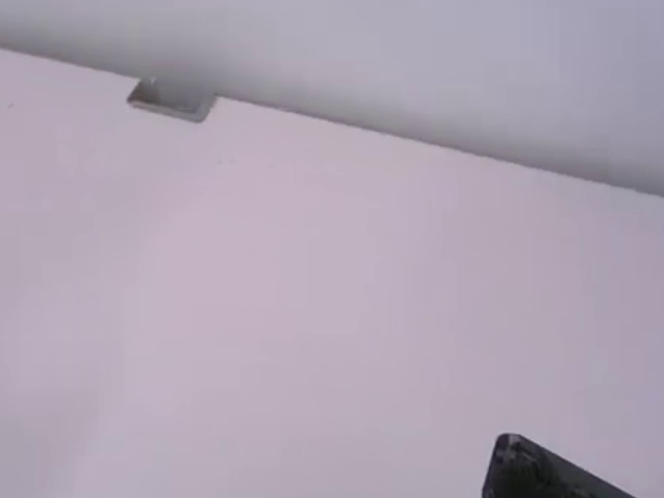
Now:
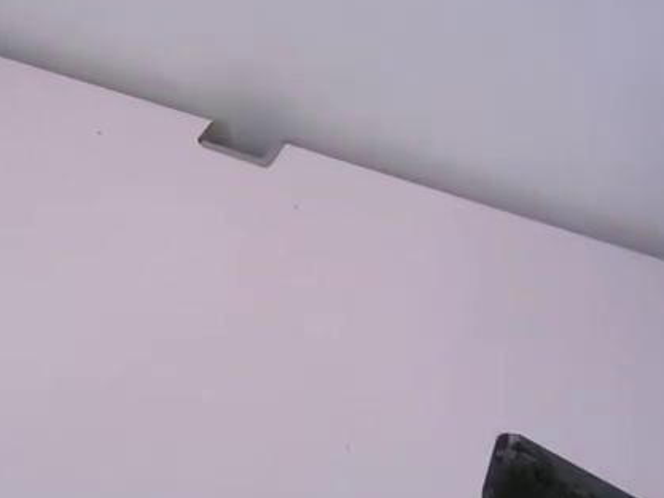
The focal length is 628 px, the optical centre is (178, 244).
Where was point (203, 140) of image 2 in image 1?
[131, 100]
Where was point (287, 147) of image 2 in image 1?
[219, 100]
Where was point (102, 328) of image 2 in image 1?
[37, 307]
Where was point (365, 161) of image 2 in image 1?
[302, 108]
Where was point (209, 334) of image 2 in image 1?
[149, 303]
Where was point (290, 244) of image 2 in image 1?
[228, 201]
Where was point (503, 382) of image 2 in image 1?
[453, 323]
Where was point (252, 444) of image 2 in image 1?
[200, 413]
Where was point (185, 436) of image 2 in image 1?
[130, 412]
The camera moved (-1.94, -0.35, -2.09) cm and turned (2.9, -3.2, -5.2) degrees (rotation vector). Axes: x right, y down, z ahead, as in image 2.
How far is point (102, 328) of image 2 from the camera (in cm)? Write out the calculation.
Match in image 1: (37, 307)
Lens distortion: small
With the camera's turn undone = (37, 307) rotated by (-2.9, 3.2, 5.2) degrees = (66, 327)
Disparity in x = 66 - 102 = -36 px
Pixels from centre = 66 - 178 = -112 px
Depth = (focal length × move right - pixels from centre × move ahead) / disparity = (628 × (-1.94) - (-112) × (-2.09)) / (-36) = (-1218.32 - 234.08) / (-36) = -1452.4 / (-36) = 40.3 cm
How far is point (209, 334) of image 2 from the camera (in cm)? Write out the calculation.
Match in image 1: (149, 303)
Lens distortion: small
With the camera's turn undone = (149, 303) rotated by (-2.9, 3.2, 5.2) degrees = (177, 334)
Disparity in x = 177 - 209 = -32 px
Pixels from centre = 177 - 178 = -1 px
Depth = (focal length × move right - pixels from centre × move ahead) / disparity = (628 × (-1.94) - (-1) × (-2.09)) / (-32) = (-1218.32 - 2.09) / (-32) = -1220.41 / (-32) = 38.1 cm
